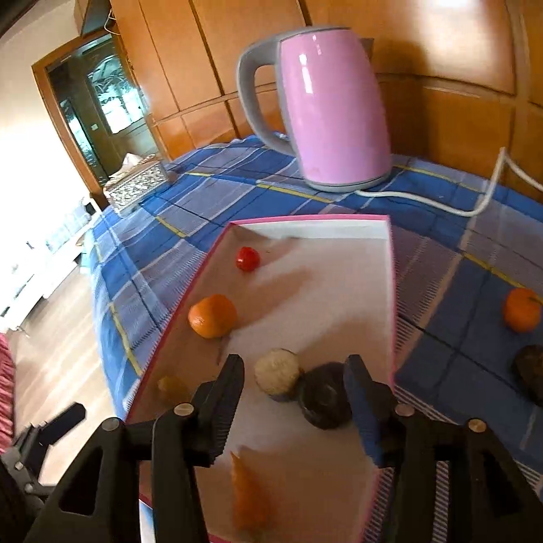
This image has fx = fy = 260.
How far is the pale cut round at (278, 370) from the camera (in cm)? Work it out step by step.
Real span ~ 3.2 cm
Edge pixels: (254, 374), (300, 368)
Span in the image = sqrt((300 - 254)**2 + (374 - 368)**2) = 46 px
Distance from the camera = focal length * real span / span in the image = 260 * 3.2 / 46 = 18.1 cm
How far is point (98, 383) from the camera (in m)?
0.960
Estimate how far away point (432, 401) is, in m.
0.155
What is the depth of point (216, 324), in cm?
20.8
